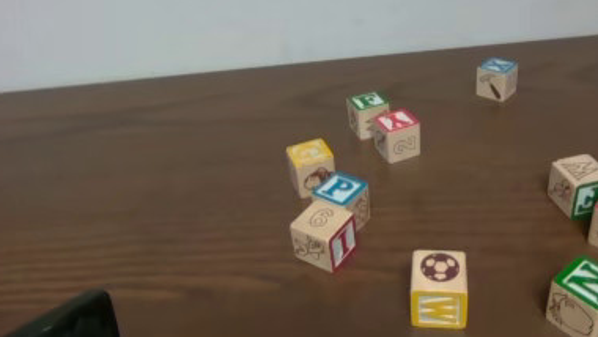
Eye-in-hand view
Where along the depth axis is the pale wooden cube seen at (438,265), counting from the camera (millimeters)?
About 282 millimeters from the camera.
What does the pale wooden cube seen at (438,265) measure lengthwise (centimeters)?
It measures roughly 4.2 centimeters.
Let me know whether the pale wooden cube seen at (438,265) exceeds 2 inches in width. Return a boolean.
false
